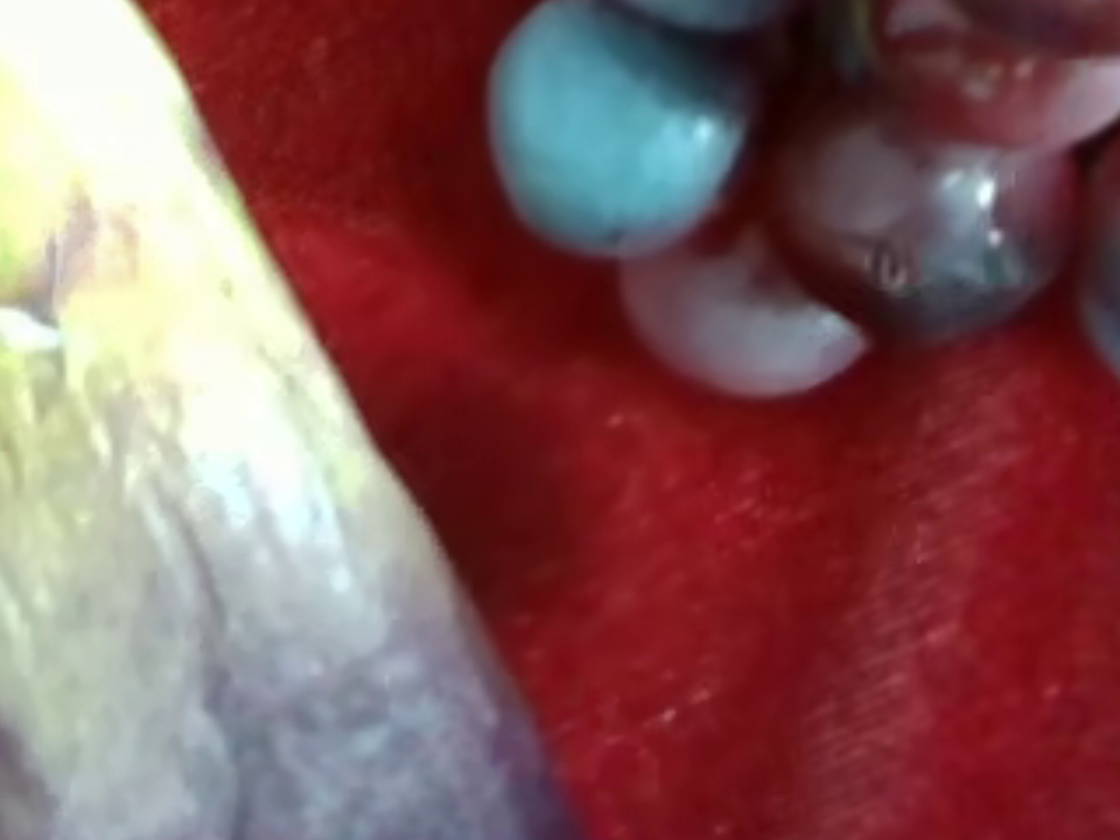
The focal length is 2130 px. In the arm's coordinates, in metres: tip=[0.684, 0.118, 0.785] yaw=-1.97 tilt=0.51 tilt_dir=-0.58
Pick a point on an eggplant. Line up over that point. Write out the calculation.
Eggplant: at (253, 775)
Where the gripper would land: (316, 662)
Gap right in the image ≈ -0.004 m
Gap up in the image ≈ -0.006 m
Image right, in the arm's axes = (cos(yaw), sin(yaw)) = (cos(-1.97), sin(-1.97)) = (-0.389, -0.921)
Image up, in the arm's axes = (-sin(yaw), cos(yaw)) = (0.921, -0.389)
Move = gap right × image right + gap up × image up = -0.004 × (-0.389, -0.921) + (-0.006) × (0.921, -0.389) = (-0.004, 0.006) m
New position = tip + move = (0.684, 0.118) + (-0.004, 0.006) = (0.680, 0.124) m
Length of the move = √((-0.004)² + 0.006²) = 0.007 m
Lined up before moving (within 0.02 m)? 0.007 < 0.02, so yes
